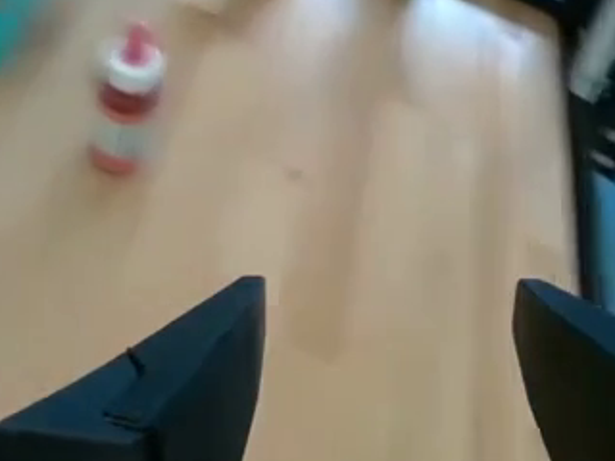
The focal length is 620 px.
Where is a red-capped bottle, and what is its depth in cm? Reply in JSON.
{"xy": [135, 64], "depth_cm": 32.1}
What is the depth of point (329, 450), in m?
0.358
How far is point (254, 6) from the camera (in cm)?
51.3
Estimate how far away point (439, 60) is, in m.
0.565
